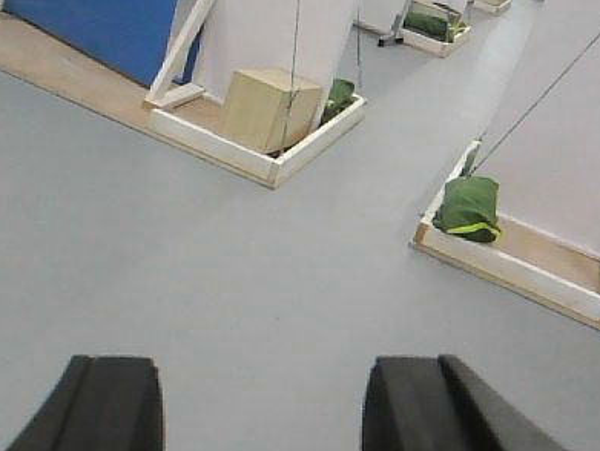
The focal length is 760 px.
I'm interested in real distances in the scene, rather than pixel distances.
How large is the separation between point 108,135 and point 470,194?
126.3 cm

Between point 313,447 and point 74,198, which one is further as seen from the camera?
point 74,198

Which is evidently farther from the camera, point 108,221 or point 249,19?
point 249,19

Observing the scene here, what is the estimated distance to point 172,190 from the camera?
2387 mm

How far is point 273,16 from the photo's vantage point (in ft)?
9.652

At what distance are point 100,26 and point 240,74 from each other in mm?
889

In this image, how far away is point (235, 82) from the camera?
261.9 cm

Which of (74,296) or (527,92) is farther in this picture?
(527,92)

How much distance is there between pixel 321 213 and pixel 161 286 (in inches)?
31.36

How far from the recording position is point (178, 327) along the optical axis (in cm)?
177.5

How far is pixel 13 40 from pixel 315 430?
232.7 centimetres

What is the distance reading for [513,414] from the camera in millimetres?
113

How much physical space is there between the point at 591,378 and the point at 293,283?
2.804 ft

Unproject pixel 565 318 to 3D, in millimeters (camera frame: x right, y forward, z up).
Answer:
(819, 2407, -286)

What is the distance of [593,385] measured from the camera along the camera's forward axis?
210.9 cm

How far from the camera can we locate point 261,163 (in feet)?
8.563

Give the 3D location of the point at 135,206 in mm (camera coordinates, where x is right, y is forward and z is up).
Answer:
(-485, 2228, 57)

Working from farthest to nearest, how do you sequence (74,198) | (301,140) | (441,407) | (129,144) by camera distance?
(301,140)
(129,144)
(74,198)
(441,407)

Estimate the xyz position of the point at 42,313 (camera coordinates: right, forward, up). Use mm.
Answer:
(-572, 1674, -196)

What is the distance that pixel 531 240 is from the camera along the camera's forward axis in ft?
9.346

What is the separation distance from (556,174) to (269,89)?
3.629 feet

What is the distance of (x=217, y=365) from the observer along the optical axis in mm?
1695

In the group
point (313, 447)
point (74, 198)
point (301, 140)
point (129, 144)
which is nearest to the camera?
point (313, 447)
